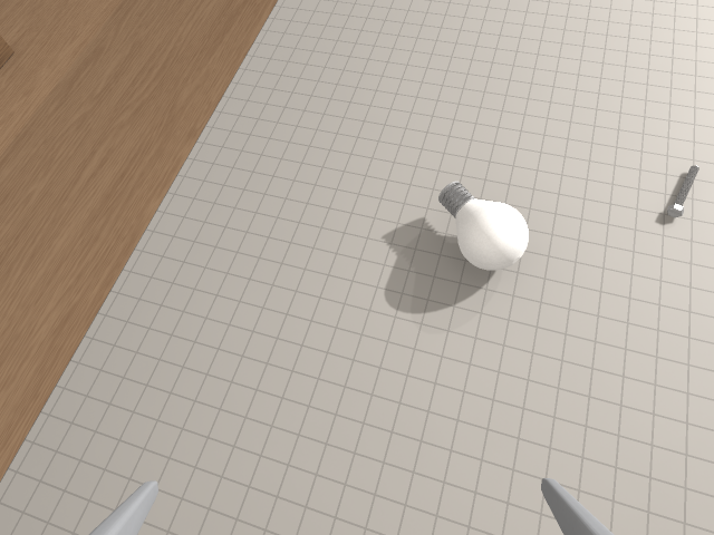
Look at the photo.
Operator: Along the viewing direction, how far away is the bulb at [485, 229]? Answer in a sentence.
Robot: Seen from the camera, the bulb at [485, 229] lies at a depth of 21.7 cm.
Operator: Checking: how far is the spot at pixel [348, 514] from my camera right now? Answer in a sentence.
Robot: In camera coordinates, the spot at pixel [348, 514] has a depth of 19.7 cm.
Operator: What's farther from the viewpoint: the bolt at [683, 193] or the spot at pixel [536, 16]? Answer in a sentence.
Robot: Depth comparison of the bolt at [683, 193] and the spot at pixel [536, 16]: the farther is the spot at pixel [536, 16].
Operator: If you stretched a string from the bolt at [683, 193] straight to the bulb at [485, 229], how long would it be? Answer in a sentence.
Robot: Going straight from the bolt at [683, 193] to the bulb at [485, 229] covers 11.2 cm.
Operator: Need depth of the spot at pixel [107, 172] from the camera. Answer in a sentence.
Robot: The z-distance from the camera to the spot at pixel [107, 172] is 122.6 cm.
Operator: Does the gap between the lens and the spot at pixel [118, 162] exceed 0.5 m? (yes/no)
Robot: yes
